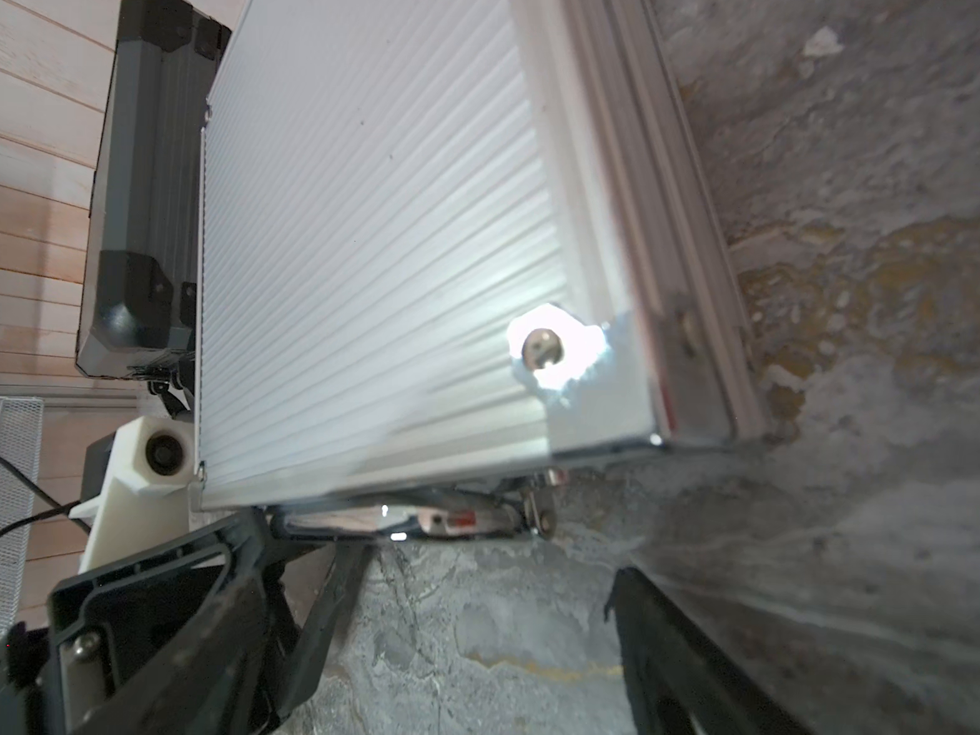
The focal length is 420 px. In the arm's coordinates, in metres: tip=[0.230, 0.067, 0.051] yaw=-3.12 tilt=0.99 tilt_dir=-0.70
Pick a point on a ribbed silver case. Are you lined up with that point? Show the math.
Ribbed silver case: at (451, 192)
Going straight down, the gripper lands at: (562, 552)
Error right in the picture: about 0.018 m (measured parallel to the ground, though from here the point appears left of the landing spot)
Error up in the picture: about 0.078 m
Picture right, in the arm's axes = (cos(yaw), sin(yaw)) = (cos(-3.12), sin(-3.12)) = (-1.000, -0.022)
Picture up, in the arm's axes = (-sin(yaw), cos(yaw)) = (0.022, -1.000)
Move = error right * picture right + error up * picture up = 0.018 * (-1.000, -0.022) + 0.078 * (0.022, -1.000) = (-0.016, -0.078) m
Target = tip + move = (0.230, 0.067) + (-0.016, -0.078) = (0.214, -0.011) m
Length of the move = sqrt((-0.016)^2 + (-0.078)^2) = 0.080 m
Lined up (within 0.02 m)? 0.080 >= 0.02, so no
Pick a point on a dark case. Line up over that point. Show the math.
Dark case: at (135, 338)
Going straight down, the gripper lands at: (562, 552)
Error right in the picture: about -0.222 m
Error up in the picture: about 0.076 m
Picture right, in the arm's axes = (cos(yaw), sin(yaw)) = (cos(-3.12), sin(-3.12)) = (-1.000, -0.022)
Picture up, in the arm's axes = (-sin(yaw), cos(yaw)) = (0.022, -1.000)
Move = error right * picture right + error up * picture up = -0.222 * (-1.000, -0.022) + 0.076 * (0.022, -1.000) = (0.224, -0.071) m
Target = tip + move = (0.230, 0.067) + (0.224, -0.071) = (0.454, -0.004) m
Length of the move = sqrt(0.224^2 + (-0.071)^2) = 0.235 m
Lined up already (within 0.02 m)? 0.235 >= 0.02, so no
